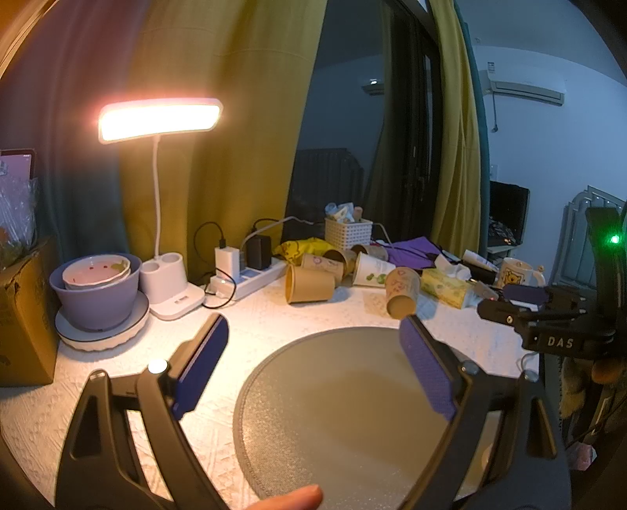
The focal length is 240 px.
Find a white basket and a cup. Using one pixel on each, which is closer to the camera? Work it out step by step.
White basket: at (343, 236), depth: about 58.8 cm
Cup: at (403, 280), depth: about 39.8 cm
Depths: 39.8 < 58.8
Closer: cup
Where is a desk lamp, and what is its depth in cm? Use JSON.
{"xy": [173, 296], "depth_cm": 36.1}
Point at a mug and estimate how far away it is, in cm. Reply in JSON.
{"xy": [514, 271], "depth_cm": 43.6}
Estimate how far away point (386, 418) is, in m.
0.191
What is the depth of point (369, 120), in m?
1.133
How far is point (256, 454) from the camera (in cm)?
14.6
